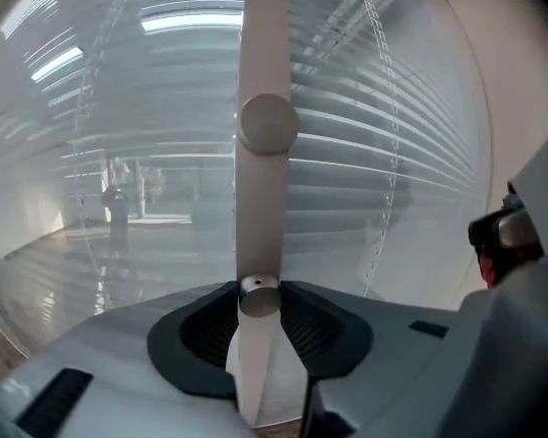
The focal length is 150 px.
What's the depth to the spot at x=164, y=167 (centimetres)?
~10.1 centimetres.
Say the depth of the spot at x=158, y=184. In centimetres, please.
~10.4 centimetres.
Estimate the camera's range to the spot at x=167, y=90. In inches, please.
~3.2 inches.
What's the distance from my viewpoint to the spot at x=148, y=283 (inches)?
~4.8 inches.
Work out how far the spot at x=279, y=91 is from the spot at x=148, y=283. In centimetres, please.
~20.2 centimetres.
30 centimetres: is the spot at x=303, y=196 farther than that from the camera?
Nope.
